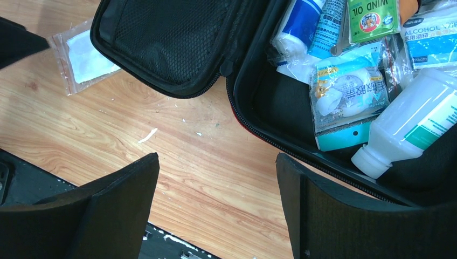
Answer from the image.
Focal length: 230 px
[request] If you push the white bottle located at [419, 116] toward the centre of the photo, on which side of it are you, left or right?
[reply] right
[request] Turned a quarter turn counterclockwise, would the white bottle located at [419, 116] sit above the medicine kit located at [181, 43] in the picture?
[reply] yes
